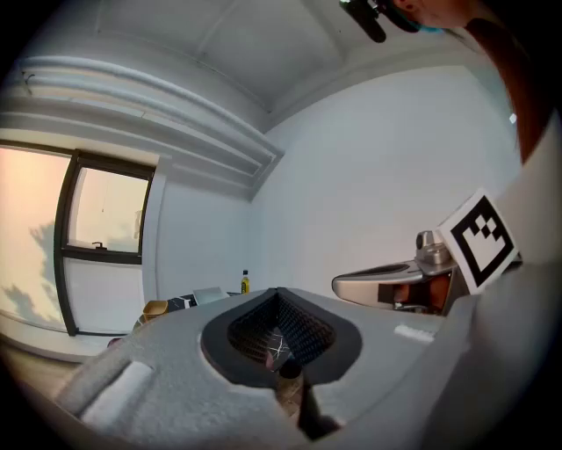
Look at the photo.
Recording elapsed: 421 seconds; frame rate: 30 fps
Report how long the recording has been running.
421 seconds
Depth estimate for the spot at (x=322, y=255), please. A rough figure will do.
About 0.91 meters.
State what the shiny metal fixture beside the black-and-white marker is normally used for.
It looks like a faucet, which is normally used to supply and control running water.
So how far away from us is the point at (x=210, y=294) in this picture? A rough figure will do.
About 0.64 meters.
What depth does the camera see the spot at (x=316, y=192) at? A rough figure will do.
About 1.01 meters.
For the spot at (x=257, y=190) and the spot at (x=198, y=214), which is farther from the camera?
The spot at (x=257, y=190).
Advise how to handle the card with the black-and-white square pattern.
Hold it by its edges and avoid bending it or covering the printed pattern.
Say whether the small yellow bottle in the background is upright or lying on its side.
Upright
